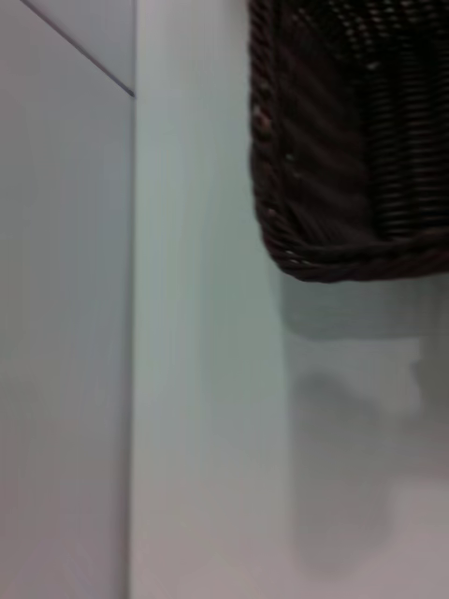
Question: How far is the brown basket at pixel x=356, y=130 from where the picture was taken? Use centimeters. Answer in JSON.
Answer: {"value_cm": 42.1}

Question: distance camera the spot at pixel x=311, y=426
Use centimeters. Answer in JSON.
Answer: {"value_cm": 40.9}

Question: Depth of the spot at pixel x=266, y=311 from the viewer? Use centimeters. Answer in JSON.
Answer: {"value_cm": 44.5}

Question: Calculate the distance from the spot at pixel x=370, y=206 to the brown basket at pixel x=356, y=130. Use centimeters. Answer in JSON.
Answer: {"value_cm": 5.9}

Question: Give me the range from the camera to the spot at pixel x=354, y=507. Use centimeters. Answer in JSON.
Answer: {"value_cm": 38.4}

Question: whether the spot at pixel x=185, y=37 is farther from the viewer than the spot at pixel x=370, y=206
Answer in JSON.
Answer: {"value": true}

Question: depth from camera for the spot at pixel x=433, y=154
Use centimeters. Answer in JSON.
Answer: {"value_cm": 39.5}

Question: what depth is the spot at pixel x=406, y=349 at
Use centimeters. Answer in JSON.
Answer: {"value_cm": 38.7}

